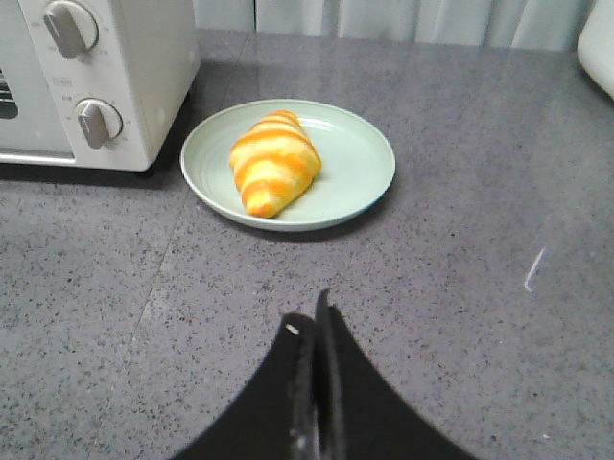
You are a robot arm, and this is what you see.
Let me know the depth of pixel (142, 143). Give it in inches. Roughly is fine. 15 in.
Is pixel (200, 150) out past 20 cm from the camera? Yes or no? Yes.
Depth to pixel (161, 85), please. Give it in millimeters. Its depth is about 415 mm.
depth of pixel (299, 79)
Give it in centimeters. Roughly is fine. About 60 cm.
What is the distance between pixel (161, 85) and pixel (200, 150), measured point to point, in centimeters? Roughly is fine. Roughly 7 cm.
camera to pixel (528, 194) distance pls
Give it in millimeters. 450 mm, roughly.
